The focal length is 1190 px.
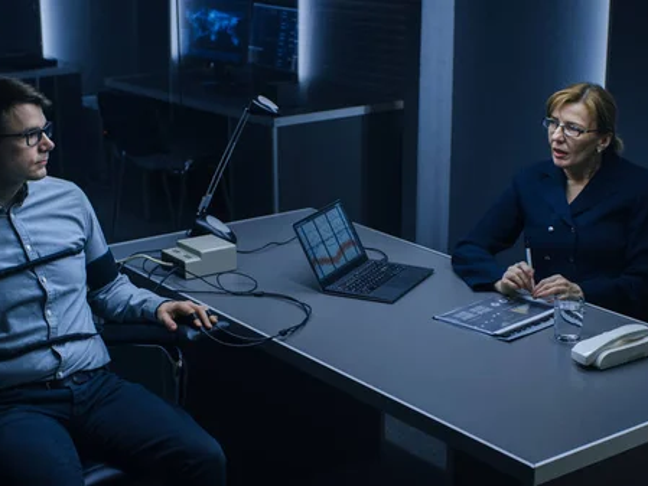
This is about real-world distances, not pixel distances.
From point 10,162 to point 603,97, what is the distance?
1.57 metres

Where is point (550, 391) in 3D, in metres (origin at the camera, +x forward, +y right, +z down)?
(2.37, 0.45, 0.30)

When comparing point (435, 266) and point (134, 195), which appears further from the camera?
point (134, 195)

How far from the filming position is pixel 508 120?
16.5ft

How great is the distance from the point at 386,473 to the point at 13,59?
84.5 inches

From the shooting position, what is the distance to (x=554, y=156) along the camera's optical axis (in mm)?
3218

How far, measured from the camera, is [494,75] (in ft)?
16.5

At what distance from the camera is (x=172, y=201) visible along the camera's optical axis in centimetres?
513

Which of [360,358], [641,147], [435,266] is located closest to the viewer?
[360,358]

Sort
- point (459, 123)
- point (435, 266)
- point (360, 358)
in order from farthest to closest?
point (459, 123), point (435, 266), point (360, 358)

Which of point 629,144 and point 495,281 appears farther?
point 629,144

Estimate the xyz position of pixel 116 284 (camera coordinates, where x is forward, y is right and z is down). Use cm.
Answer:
(293, -51, 10)

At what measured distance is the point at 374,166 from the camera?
5.34 m

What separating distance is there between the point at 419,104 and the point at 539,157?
1.90 ft

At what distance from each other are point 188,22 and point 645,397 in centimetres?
337

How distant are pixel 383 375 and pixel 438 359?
0.15 metres

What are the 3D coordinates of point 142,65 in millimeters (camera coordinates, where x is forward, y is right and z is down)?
(4949, -756, -738)

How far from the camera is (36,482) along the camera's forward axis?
2.39 m

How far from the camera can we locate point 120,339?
2.77 meters

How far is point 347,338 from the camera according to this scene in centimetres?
269

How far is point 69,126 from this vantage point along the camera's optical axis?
478 cm

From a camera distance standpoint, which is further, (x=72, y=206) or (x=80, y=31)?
(x=80, y=31)

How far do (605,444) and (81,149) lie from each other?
124 inches
